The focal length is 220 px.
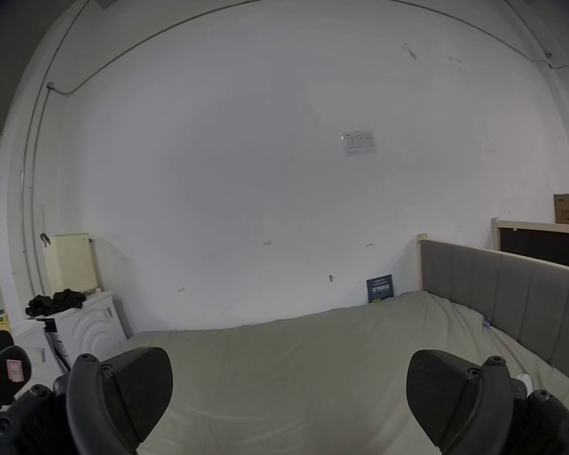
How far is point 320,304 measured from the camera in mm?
1258

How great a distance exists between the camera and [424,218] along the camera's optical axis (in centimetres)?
122.6

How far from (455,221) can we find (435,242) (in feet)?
1.537

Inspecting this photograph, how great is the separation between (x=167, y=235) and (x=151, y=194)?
1.050ft

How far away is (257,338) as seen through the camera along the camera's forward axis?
3.261ft

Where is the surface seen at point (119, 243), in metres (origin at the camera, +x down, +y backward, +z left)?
(0.091, -1.329, 1.260)

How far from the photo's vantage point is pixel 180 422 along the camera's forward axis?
17.10 inches

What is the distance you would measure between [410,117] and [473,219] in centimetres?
88.1

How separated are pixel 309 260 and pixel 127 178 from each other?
1.455 meters

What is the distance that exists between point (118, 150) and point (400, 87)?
2.184 m

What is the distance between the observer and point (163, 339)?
107.8cm

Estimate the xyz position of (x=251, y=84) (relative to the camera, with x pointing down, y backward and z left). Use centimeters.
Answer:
(-99.0, -127.5, 23.1)

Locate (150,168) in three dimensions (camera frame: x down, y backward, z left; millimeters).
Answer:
(-437, -1311, 945)

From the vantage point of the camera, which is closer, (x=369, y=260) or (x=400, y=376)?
(x=400, y=376)

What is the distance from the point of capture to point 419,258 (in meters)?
1.181

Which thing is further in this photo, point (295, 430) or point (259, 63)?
point (259, 63)

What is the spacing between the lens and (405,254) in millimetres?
1233

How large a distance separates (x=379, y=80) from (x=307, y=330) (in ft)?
5.604

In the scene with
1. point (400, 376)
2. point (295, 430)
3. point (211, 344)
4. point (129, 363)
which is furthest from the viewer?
point (211, 344)

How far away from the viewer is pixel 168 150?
1303 millimetres

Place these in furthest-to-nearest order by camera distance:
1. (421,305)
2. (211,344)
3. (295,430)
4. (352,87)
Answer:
1. (352,87)
2. (211,344)
3. (421,305)
4. (295,430)

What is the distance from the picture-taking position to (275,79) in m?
1.267

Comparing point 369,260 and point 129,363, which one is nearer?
point 129,363
